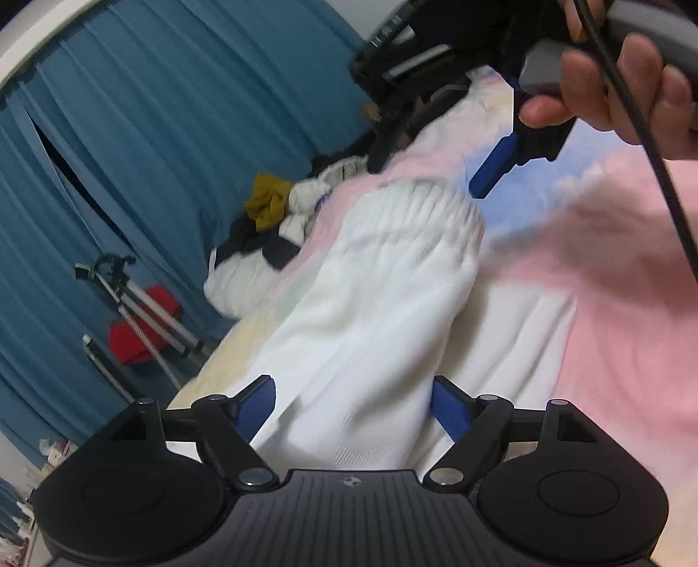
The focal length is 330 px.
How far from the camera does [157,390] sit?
1271 mm

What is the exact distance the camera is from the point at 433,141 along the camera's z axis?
1.770 ft

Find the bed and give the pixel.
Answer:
(633, 332)

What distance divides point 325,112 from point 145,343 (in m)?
1.373

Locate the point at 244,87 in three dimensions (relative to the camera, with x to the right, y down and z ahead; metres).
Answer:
(-0.561, -1.065, 1.253)

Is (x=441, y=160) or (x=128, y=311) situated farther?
(x=128, y=311)

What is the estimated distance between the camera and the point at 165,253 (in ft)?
4.149

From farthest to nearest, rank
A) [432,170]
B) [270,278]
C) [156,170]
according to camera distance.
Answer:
[156,170], [270,278], [432,170]

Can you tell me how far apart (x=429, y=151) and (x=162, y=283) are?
1.271 meters

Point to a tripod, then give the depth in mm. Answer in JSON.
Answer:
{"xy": [140, 305], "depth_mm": 1068}

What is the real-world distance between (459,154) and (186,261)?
4.170 ft

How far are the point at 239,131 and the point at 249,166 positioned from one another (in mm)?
186

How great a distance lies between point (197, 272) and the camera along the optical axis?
133.9 centimetres

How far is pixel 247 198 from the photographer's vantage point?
1.388 m

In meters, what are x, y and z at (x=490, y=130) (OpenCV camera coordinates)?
(0.217, -0.289, 0.452)

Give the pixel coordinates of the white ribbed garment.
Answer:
(384, 288)

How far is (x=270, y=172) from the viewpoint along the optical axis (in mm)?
1409

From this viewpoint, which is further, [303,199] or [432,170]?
[303,199]

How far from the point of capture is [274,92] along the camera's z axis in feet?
4.293

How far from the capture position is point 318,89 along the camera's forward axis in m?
1.395
